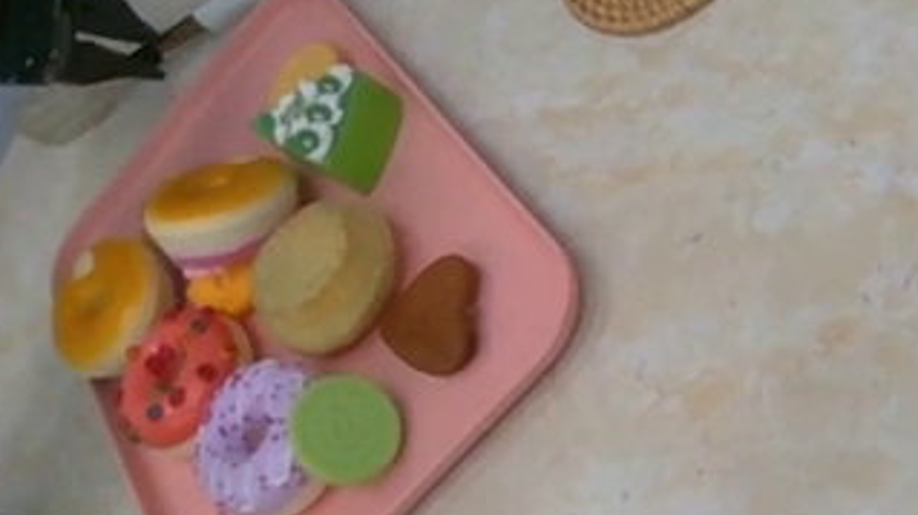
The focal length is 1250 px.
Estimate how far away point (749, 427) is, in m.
0.42
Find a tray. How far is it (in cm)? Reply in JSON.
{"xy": [459, 214], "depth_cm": 52.1}
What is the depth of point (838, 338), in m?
0.41
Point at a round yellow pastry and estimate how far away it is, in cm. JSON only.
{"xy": [113, 300], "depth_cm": 58.7}
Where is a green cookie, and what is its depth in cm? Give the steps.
Position in the image: (349, 424)
Endpoints: (292, 430), (401, 430)
Span in the image = 401 - 292 = 109 px
Physical span ≈ 4.2 cm
Depth = focal length × physical span / span in the image = 1250 × 4.2 / 109 = 48.2 cm
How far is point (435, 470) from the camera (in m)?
0.47
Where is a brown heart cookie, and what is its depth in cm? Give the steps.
Position in the image: (427, 320)
Endpoints: (426, 372), (431, 262)
Span in the image = √((431 - 426)² + (372 - 262)²) = 110 px
Physical span ≈ 4.6 cm
Depth = focal length × physical span / span in the image = 1250 × 4.6 / 110 = 52.3 cm
